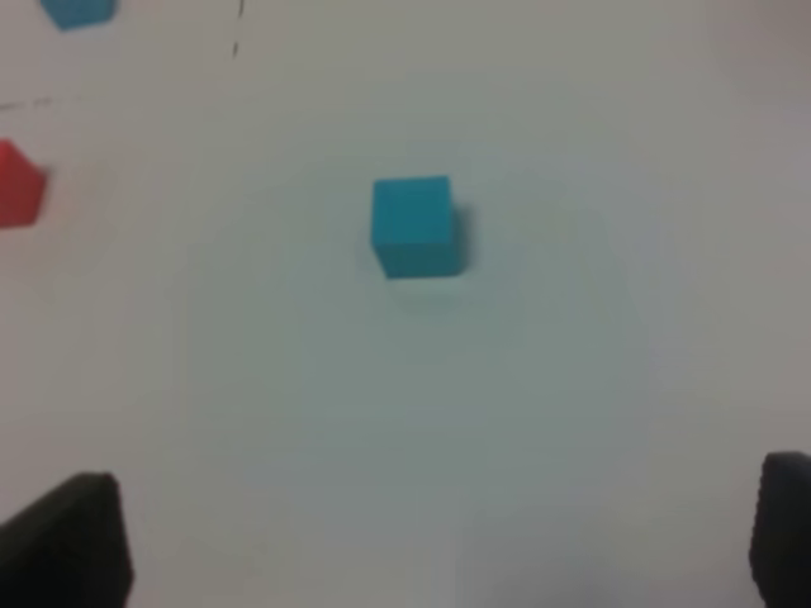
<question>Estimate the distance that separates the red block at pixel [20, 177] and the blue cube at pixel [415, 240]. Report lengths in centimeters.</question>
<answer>25.8 centimeters</answer>
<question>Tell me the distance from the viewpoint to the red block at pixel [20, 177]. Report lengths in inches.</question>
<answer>18.4 inches</answer>
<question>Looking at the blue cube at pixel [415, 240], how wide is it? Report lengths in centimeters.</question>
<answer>4.2 centimeters</answer>
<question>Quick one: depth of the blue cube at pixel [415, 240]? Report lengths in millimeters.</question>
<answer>377 millimeters</answer>
